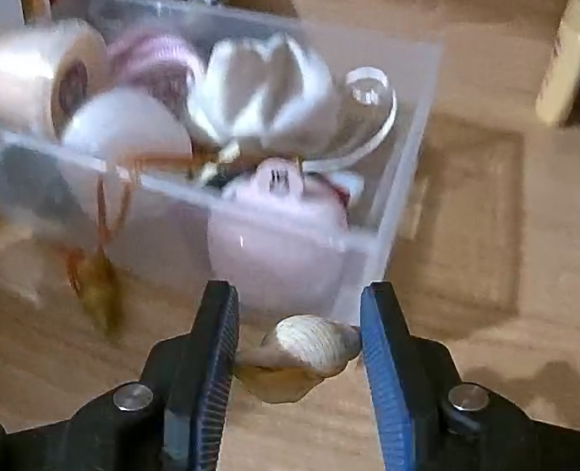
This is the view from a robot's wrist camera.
whether the spot at pixel 77,214 is farther from the viewer than the cream seashell Yes
The spot at pixel 543,4 — depth, in cm? Digits only. 33.5
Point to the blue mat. No blue mat visible
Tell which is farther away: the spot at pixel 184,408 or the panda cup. Not in the image
